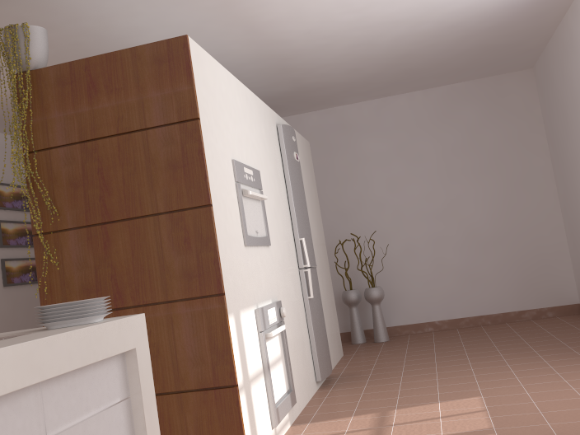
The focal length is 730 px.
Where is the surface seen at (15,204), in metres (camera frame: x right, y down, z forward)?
(-2.59, -0.12, 6.72)

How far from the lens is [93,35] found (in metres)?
4.52

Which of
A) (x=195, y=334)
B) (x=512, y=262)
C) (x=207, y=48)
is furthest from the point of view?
(x=512, y=262)

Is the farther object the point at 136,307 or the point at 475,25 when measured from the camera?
the point at 475,25

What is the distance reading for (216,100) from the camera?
366 cm

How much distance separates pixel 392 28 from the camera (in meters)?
5.43

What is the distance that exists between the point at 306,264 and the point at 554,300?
11.1ft

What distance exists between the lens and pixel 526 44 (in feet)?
21.5

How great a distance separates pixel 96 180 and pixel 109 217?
188mm

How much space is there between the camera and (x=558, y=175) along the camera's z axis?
7328 mm

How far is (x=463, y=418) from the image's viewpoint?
380 centimetres

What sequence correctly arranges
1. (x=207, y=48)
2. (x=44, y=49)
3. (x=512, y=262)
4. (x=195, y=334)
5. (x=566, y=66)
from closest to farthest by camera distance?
(x=195, y=334) → (x=44, y=49) → (x=207, y=48) → (x=566, y=66) → (x=512, y=262)

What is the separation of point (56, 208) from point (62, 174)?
163 millimetres

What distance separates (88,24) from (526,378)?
3416 millimetres

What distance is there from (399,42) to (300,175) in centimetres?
137

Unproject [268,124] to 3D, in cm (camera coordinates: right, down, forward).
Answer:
(-14, -64, 500)

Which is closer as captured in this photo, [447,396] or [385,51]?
[447,396]

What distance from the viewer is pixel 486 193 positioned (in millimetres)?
7640

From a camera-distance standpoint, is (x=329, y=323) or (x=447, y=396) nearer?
(x=447, y=396)

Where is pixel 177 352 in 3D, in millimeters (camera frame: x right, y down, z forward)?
(-503, 601, 3266)

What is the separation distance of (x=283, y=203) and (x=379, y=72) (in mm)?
2240

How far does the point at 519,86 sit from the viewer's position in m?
7.62

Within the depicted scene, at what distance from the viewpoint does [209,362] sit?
3238 mm
